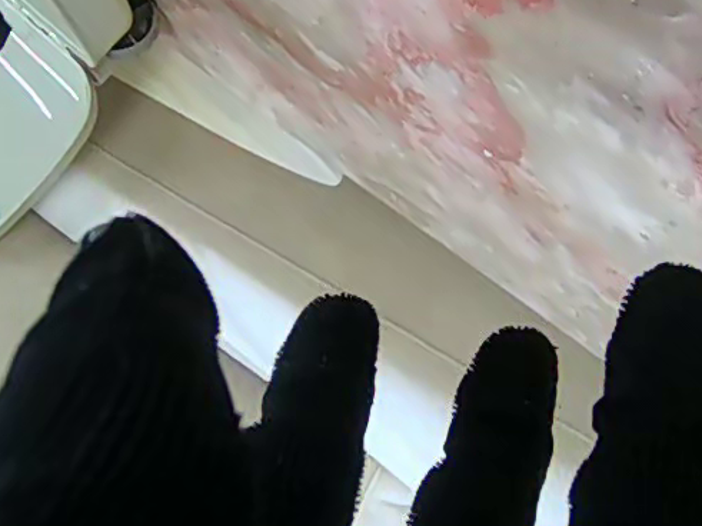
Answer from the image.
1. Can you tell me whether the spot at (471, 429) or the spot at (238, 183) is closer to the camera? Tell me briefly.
Should be the spot at (471, 429).
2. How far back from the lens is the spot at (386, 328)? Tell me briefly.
Looks like 547 millimetres.
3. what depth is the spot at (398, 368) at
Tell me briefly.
533 millimetres, roughly.
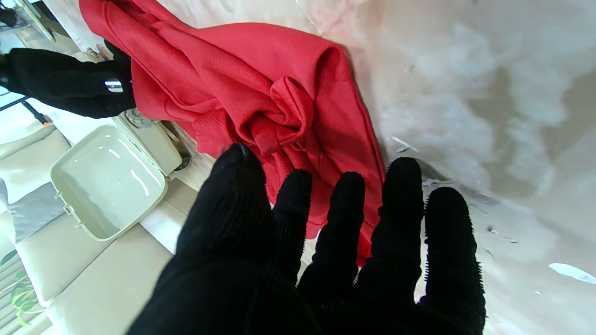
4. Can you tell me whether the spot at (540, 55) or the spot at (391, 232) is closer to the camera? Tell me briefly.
Should be the spot at (540, 55).
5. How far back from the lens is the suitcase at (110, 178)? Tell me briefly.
Looks like 634 millimetres.
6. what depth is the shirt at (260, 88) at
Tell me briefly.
154 millimetres, roughly.
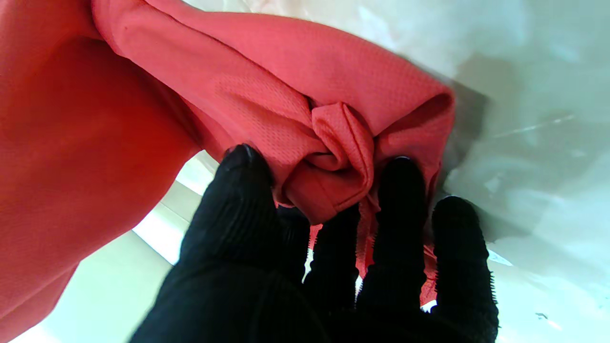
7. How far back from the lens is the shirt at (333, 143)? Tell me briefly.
Looks like 104 millimetres.
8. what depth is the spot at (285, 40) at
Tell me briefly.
99 millimetres, roughly.
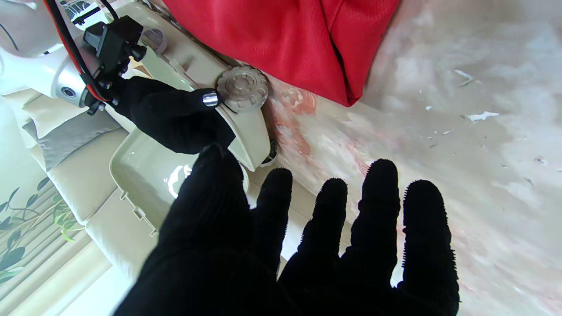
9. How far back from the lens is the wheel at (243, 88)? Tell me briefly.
Looks like 269 millimetres.
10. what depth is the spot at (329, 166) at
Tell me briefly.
321 millimetres, roughly.
